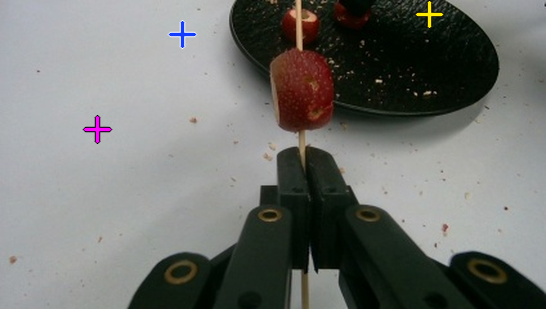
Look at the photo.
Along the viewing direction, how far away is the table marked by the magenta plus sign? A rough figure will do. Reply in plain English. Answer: It's 7 inches away.
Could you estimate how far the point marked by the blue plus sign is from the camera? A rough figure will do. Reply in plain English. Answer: The point marked by the blue plus sign sits about 9 inches away.
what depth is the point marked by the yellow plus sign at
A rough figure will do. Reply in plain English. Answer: Its depth is about 10 inches.
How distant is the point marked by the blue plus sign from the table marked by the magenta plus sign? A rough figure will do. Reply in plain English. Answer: Best guess: 4 inches.
